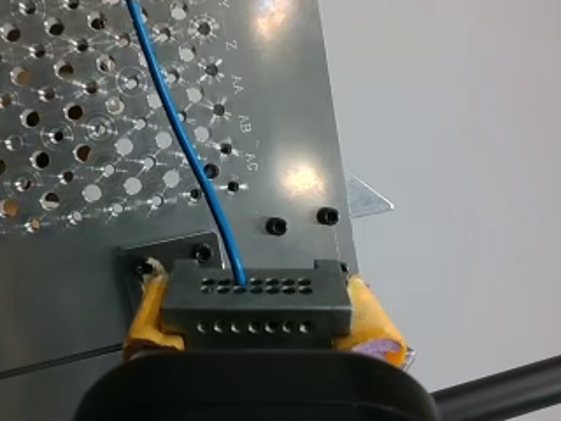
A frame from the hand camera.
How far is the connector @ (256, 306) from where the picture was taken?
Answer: 11.1 centimetres
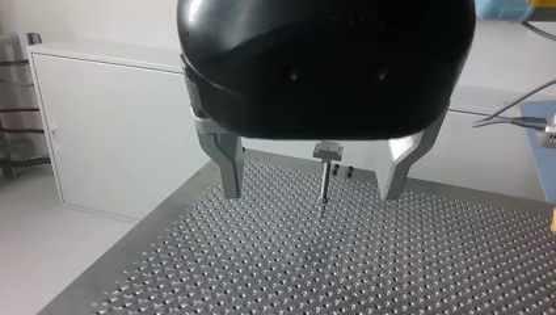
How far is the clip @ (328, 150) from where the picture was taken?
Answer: 63.4 centimetres
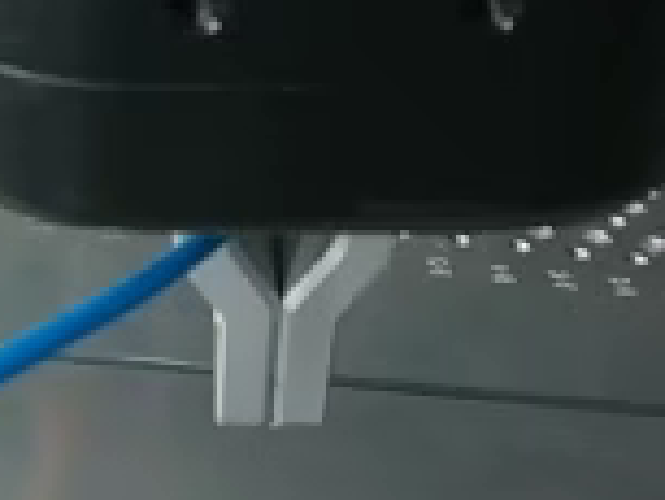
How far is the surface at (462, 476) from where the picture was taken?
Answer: 32.7 centimetres
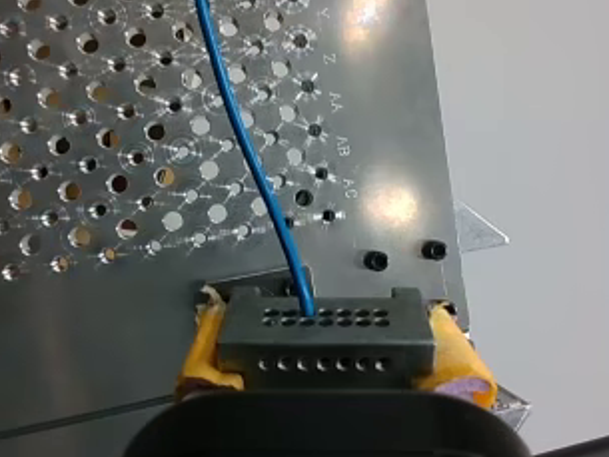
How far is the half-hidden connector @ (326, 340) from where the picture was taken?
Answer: 11.8 centimetres
